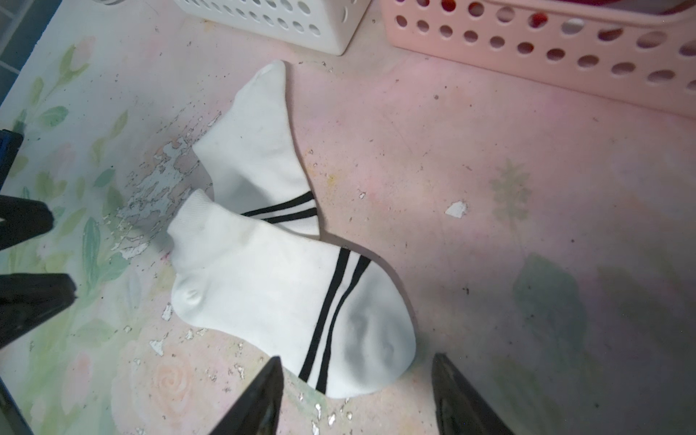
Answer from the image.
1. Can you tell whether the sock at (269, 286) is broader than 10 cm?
no
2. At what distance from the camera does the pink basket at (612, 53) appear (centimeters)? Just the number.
11.5
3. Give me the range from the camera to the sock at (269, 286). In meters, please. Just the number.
0.171
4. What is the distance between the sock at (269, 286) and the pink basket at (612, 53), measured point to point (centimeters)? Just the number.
22.1
